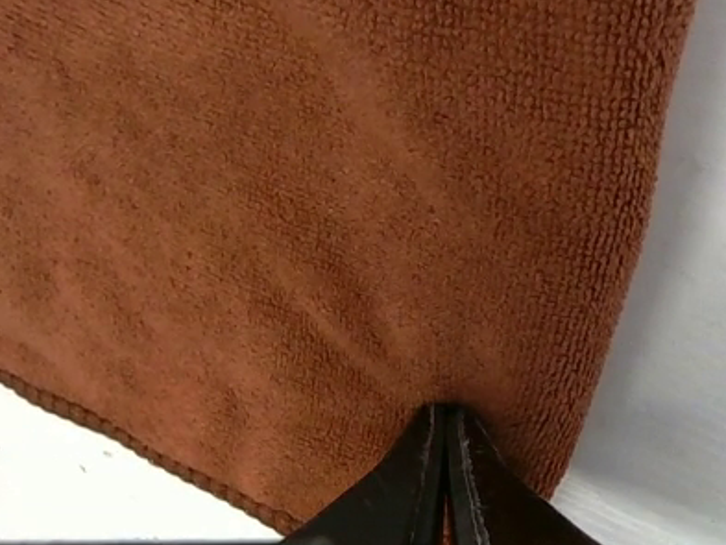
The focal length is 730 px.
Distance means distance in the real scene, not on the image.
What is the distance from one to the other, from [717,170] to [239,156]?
0.08 m

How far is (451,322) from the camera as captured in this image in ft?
0.41

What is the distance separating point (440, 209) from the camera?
0.389 ft

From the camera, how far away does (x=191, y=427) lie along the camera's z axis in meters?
0.17

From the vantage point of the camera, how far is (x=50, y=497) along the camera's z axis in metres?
0.24

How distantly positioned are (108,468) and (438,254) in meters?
0.14

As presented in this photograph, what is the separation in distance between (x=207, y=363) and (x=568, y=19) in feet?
0.33

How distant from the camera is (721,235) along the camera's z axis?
0.11 m

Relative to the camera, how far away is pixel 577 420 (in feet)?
0.41

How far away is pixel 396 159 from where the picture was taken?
11.9 centimetres

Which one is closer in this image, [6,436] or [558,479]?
[558,479]

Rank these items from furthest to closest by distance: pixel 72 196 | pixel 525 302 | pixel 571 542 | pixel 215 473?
pixel 215 473 → pixel 72 196 → pixel 525 302 → pixel 571 542

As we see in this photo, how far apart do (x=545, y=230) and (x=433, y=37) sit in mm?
33

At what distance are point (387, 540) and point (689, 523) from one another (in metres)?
0.09

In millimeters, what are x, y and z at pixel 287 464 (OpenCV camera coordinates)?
(-17, 43, 162)

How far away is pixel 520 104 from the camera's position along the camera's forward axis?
0.11 m

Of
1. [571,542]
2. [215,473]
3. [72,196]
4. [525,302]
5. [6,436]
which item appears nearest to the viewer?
[571,542]

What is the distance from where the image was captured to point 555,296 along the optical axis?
116 mm

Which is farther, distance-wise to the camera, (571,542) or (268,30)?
(268,30)

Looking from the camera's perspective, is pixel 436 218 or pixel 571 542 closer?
pixel 571 542

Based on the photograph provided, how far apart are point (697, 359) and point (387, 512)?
65mm

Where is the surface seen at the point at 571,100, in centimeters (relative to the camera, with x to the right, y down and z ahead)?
(3.0, -2.4, 10.3)

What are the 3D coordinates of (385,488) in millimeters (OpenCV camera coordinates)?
(3, 29, 96)
